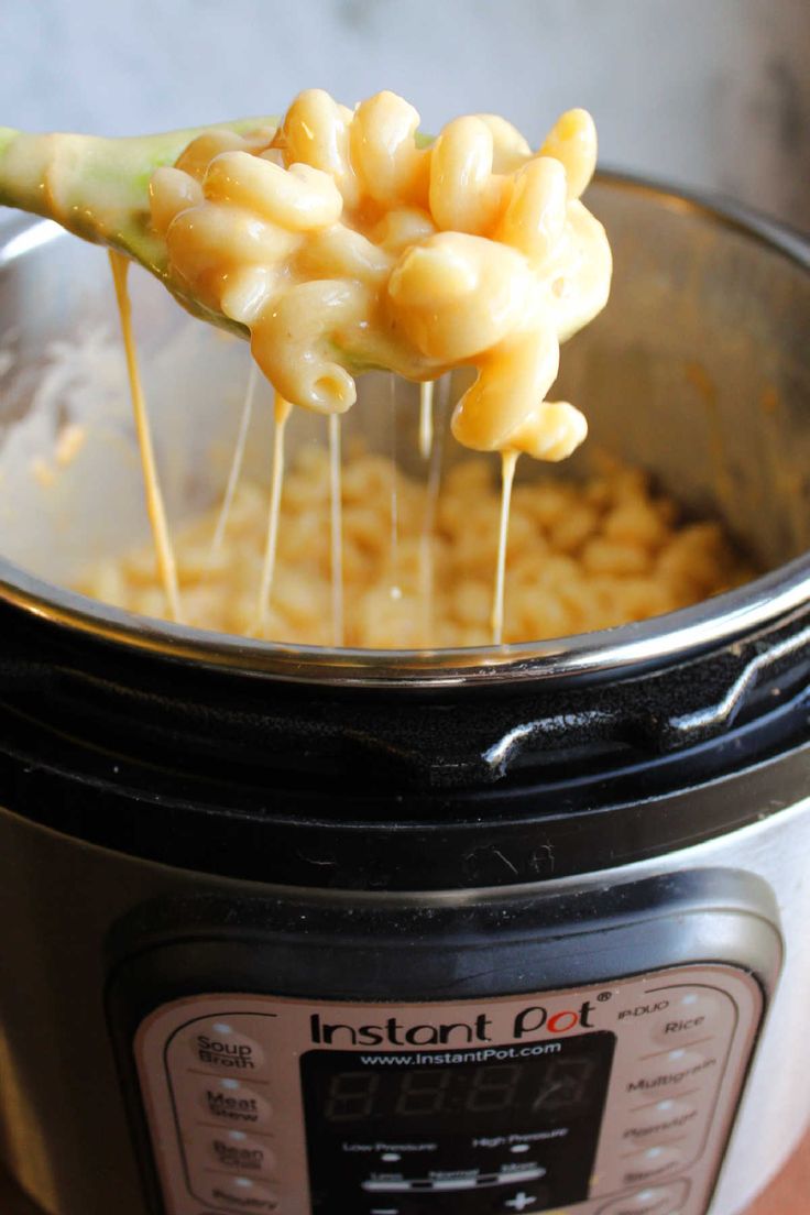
Tell me the distance from the camera to the 'instant pot' logo text at (450, 1029).
[A] 0.285 m
[B] 0.184 m
[C] 0.685 m
[D] 0.442 m
D
checking depth order, the stretching cheese string at (145, 442) or the macaroni and cheese at (398, 254) nearer the camera?
[A] the macaroni and cheese
[B] the stretching cheese string
A
Compare the macaroni and cheese at (398, 254) with the digital display screen at (460, 1091) and say which is bigger.
[A] the digital display screen
[B] the macaroni and cheese
B
Which is physically bigger? the 'instant pot' logo text at (450, 1029) or the stretching cheese string at (145, 442)
[A] the 'instant pot' logo text
[B] the stretching cheese string
B
